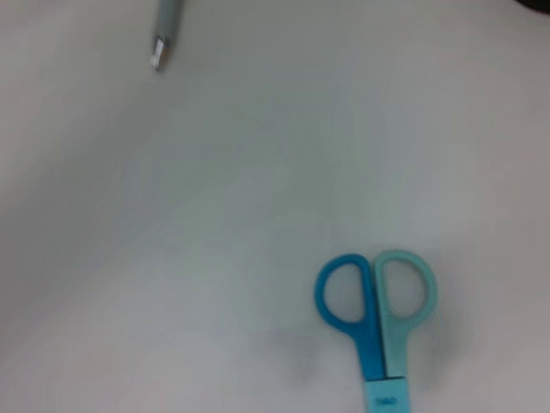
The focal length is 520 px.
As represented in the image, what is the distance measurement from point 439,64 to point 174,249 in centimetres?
15.6

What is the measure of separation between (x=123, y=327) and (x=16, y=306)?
0.055 metres

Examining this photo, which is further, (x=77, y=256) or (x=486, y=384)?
(x=77, y=256)

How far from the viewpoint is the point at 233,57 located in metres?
0.268

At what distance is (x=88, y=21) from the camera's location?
28.3 cm

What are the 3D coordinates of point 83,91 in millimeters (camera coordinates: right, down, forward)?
(-103, -61, 274)

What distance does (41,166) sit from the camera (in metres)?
0.268

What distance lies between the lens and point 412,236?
23.9cm

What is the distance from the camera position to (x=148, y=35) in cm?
27.6

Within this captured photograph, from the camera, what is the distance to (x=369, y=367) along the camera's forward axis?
22.3 cm

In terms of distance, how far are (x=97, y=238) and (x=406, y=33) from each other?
18.2cm

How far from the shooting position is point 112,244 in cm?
25.4

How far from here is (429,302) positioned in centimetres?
22.8

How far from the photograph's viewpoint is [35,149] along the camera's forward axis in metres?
0.270

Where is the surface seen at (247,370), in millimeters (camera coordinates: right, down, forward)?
(-15, 73, 235)

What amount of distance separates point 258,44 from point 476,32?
107 millimetres

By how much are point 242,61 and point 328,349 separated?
14.8 centimetres

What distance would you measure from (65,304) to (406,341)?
0.524 ft

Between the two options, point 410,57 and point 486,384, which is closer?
point 486,384

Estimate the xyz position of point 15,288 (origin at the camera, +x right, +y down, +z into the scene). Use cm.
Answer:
(-12.9, 3.9, 25.6)
